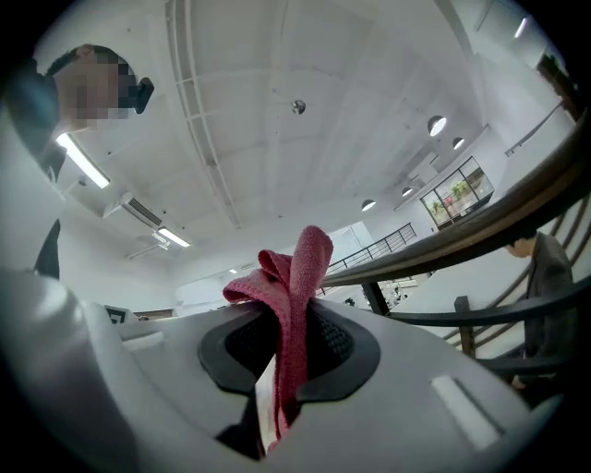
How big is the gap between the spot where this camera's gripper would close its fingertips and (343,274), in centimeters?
59.5

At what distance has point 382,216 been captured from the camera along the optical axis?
5958 mm

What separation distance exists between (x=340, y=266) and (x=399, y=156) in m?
4.75

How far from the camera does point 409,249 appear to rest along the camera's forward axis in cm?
30.8

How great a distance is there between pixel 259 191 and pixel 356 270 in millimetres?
3552

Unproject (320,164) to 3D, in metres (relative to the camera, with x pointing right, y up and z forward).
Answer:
(0.715, 1.809, 3.611)

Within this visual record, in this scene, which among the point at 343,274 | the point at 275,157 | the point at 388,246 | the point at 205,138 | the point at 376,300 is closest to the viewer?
the point at 376,300

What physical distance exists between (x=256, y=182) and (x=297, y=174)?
1.15m

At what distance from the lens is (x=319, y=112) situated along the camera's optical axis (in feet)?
7.27

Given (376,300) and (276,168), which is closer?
(376,300)

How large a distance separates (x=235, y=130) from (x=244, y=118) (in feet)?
0.83

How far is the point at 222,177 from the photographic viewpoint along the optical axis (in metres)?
2.44

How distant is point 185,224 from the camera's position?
3.13 m

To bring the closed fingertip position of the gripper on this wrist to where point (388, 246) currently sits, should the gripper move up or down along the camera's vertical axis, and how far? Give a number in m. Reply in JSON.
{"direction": "down", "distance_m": 0.641}

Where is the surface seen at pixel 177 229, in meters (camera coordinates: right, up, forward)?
(-3.143, 0.022, 3.101)

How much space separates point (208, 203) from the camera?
2.97 metres

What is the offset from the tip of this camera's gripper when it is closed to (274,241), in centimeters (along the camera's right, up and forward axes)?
(-67.3, -32.1, 452.5)

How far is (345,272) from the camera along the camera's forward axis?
24.05 inches

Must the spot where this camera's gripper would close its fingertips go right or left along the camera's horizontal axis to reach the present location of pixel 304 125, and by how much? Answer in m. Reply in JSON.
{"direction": "right", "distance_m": 0.193}

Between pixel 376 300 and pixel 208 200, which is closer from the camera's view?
pixel 376 300

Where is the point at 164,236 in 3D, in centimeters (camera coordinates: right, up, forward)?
(-279.5, -14.2, 235.5)

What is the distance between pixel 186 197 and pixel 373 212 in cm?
682.3

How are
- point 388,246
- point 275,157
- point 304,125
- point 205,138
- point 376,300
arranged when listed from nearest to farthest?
point 376,300 → point 205,138 → point 304,125 → point 275,157 → point 388,246

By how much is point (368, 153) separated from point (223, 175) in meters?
4.13

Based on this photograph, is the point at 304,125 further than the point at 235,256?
No

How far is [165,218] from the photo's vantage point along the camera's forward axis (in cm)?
258.7

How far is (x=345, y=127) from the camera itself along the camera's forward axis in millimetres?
2689
